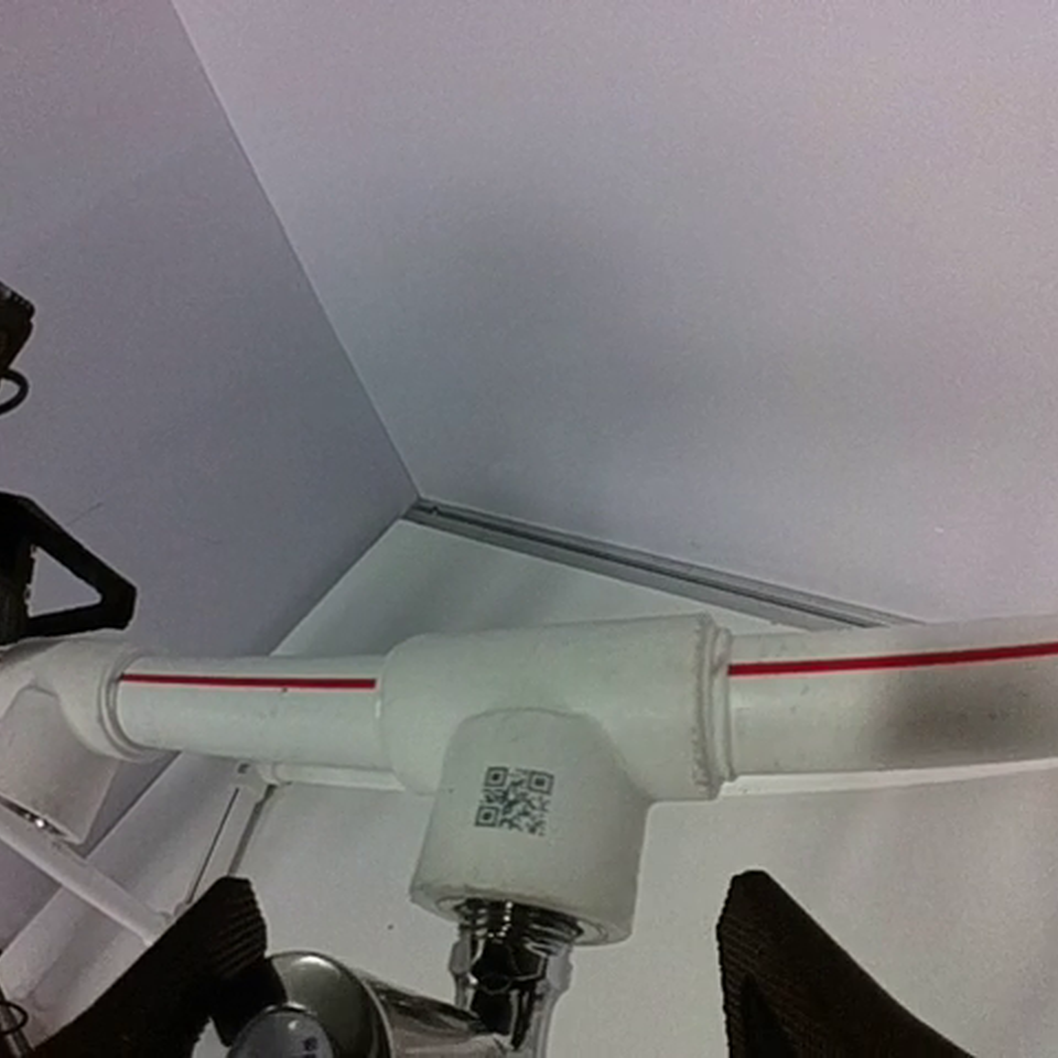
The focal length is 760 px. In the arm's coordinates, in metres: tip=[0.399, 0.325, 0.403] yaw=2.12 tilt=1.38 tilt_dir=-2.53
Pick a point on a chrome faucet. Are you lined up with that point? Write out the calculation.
Chrome faucet: pixel (510, 984)
Going straight down, the gripper lands at: (547, 950)
Error right in the picture ≈ -0.007 m
Error up in the picture ≈ -0.004 m
Picture right, in the arm's axes = (cos(yaw), sin(yaw)) = (cos(2.12), sin(2.12)) = (-0.522, 0.853)
Picture up, in the arm's axes = (-sin(yaw), cos(yaw)) = (-0.853, -0.522)
Move = error right × picture right + error up × picture up = -0.007 × (-0.522, 0.853) + (-0.004) × (-0.853, -0.522) = (0.007, -0.004) m
Target = tip + move = (0.399, 0.325) + (0.007, -0.004) = (0.406, 0.321) m
Distance to move = √(0.007² + (-0.004)²) = 0.008 m
Lined up (within 0.02 m)? 0.008 < 0.02, so yes
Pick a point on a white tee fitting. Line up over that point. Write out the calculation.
White tee fitting: pixel (556, 697)
Going straight down, the gripper lands at: (547, 950)
Error right in the picture ≈ 0.007 m
Error up in the picture ≈ 0.039 m
Picture right, in the arm's axes = (cos(yaw), sin(yaw)) = (cos(2.12), sin(2.12)) = (-0.522, 0.853)
Picture up, in the arm's axes = (-sin(yaw), cos(yaw)) = (-0.853, -0.522)
Move = error right × picture right + error up × picture up = 0.007 × (-0.522, 0.853) + 0.039 × (-0.853, -0.522) = (-0.037, -0.014) m
Target = tip + move = (0.399, 0.325) + (-0.037, -0.014) = (0.362, 0.311) m
Distance to move = √((-0.037)² + (-0.014)²) = 0.040 m
Lined up already (within 0.02 m)? 0.040 ≥ 0.02, so no
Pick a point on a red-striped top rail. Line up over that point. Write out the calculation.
Red-striped top rail: pixel (953, 697)
Going straight down, the gripper lands at: (547, 950)
Error right in the picture ≈ 0.070 m
Error up in the picture ≈ 0.022 m
Picture right, in the arm's axes = (cos(yaw), sin(yaw)) = (cos(2.12), sin(2.12)) = (-0.522, 0.853)
Picture up, in the arm's axes = (-sin(yaw), cos(yaw)) = (-0.853, -0.522)
Move = error right × picture right + error up × picture up = 0.070 × (-0.522, 0.853) + 0.022 × (-0.853, -0.522) = (-0.055, 0.048) m
Target = tip + move = (0.399, 0.325) + (-0.055, 0.048) = (0.344, 0.373) m
Distance to move = √((-0.055)² + 0.048²) = 0.073 m
Lined up already (within 0.02 m)? 0.073 ≥ 0.02, so no
